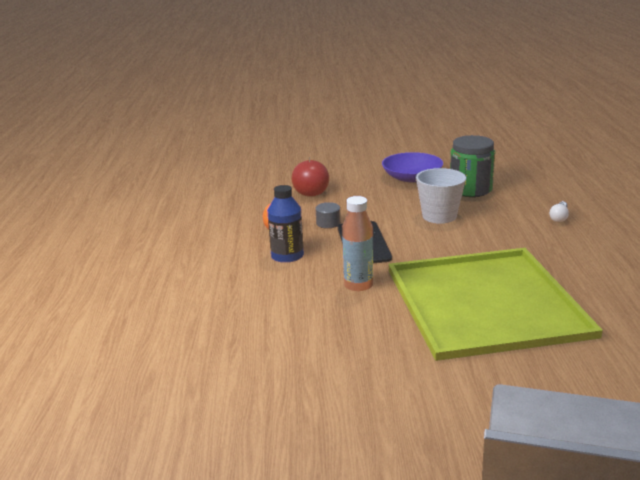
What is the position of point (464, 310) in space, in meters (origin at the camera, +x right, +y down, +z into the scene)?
(0.212, 0.104, 1.054)

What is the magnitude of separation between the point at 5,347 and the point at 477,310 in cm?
68.2

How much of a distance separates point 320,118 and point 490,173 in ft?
2.180

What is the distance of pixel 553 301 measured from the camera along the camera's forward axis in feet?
3.495

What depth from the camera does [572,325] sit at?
100.7 cm

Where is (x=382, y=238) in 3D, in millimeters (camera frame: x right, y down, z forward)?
(110, -3, 1265)

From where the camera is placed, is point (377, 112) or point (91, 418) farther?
point (377, 112)

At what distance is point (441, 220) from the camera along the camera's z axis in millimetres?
1325

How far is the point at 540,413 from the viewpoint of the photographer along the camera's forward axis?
833mm

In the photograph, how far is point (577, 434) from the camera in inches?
31.46

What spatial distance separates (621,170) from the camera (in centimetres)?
152.4

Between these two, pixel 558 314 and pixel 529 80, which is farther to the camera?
pixel 529 80

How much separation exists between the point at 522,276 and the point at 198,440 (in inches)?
22.77

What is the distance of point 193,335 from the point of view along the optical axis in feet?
3.380

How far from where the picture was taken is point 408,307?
1.067 m

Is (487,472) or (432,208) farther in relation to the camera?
(432,208)

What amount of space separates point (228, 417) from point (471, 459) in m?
0.289
